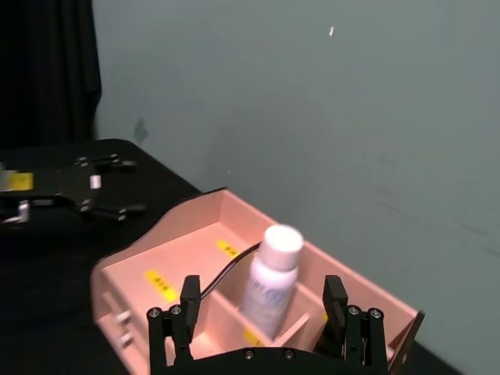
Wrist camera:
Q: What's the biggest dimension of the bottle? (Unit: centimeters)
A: Measured end to end, the bottle is approximately 9.8 cm.
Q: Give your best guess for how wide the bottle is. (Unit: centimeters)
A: Width-wise, the bottle comes in at 3.9 cm.
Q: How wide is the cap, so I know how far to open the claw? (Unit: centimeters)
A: In reality, the cap is 3.2 cm wide.
